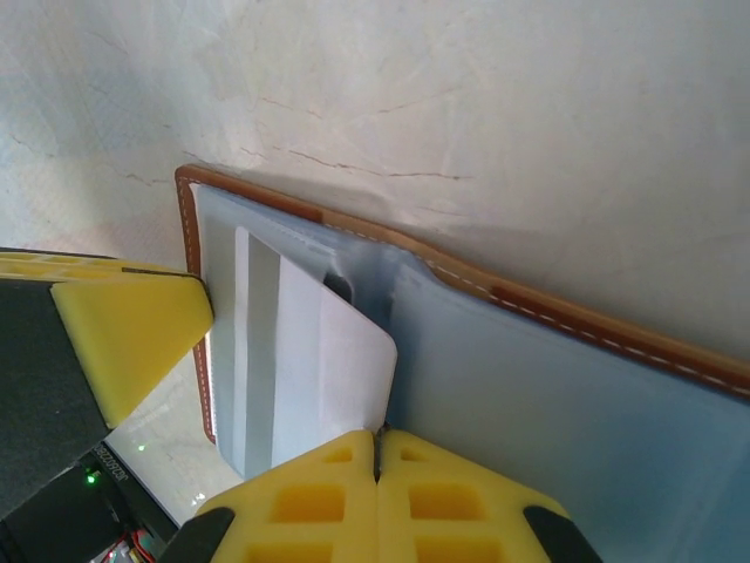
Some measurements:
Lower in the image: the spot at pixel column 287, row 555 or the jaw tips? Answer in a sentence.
In the image, the spot at pixel column 287, row 555 appears lower than the jaw tips.

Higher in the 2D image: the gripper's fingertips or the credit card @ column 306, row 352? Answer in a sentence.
The credit card @ column 306, row 352 is higher in the 2D image.

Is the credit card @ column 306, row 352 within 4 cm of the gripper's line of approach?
Yes.

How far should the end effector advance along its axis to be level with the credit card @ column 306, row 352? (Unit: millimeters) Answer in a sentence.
Looking down the gripper's axis, the fingertips are behind the credit card @ column 306, row 352 by 15 mm.

